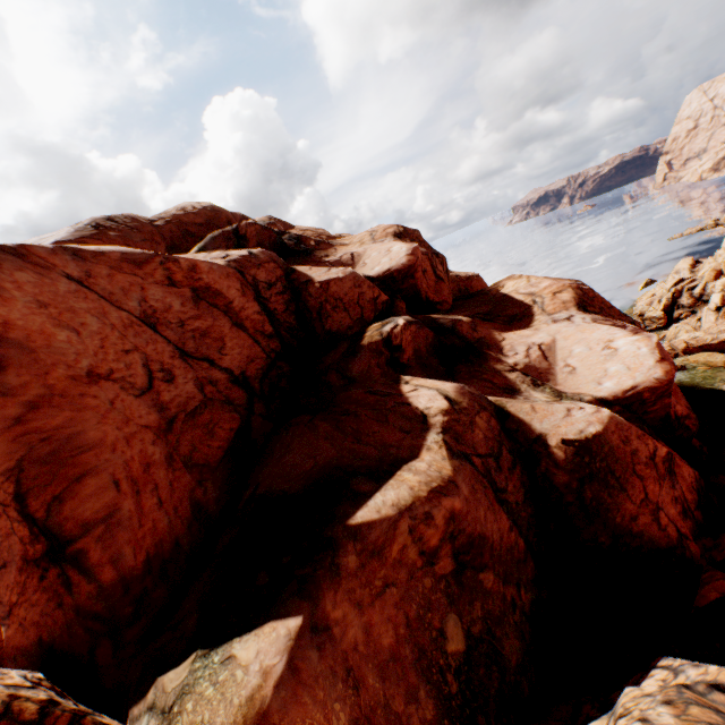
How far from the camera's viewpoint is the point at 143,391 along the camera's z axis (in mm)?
13023

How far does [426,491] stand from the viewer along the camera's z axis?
33.0 feet

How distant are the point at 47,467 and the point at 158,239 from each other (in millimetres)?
23181

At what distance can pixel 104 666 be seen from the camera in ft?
28.0

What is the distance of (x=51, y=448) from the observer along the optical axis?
9.40 meters

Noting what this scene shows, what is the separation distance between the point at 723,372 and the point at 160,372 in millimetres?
41992

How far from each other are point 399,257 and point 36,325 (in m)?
20.3

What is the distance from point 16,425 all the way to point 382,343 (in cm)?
1402

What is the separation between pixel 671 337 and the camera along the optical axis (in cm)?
3922

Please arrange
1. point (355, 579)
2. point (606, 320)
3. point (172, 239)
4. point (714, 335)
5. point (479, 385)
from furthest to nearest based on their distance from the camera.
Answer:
point (714, 335)
point (172, 239)
point (606, 320)
point (479, 385)
point (355, 579)

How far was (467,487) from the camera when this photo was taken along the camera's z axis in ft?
35.9

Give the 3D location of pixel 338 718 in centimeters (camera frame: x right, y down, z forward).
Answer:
(-39, 567, 577)

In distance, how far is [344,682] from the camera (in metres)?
6.27

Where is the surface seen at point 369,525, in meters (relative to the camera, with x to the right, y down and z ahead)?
(0.18, 3.91, 8.73)

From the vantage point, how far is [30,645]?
9.01 m

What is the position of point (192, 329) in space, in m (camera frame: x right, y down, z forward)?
(-7.89, -1.55, 16.77)

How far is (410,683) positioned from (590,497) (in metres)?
10.2

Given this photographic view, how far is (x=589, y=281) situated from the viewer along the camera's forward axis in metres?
71.9

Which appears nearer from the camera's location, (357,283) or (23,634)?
(23,634)

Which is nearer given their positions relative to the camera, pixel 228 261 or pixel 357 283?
pixel 228 261

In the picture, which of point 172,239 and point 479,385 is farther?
point 172,239

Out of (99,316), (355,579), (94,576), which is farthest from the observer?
(99,316)

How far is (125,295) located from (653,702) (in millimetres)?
18459
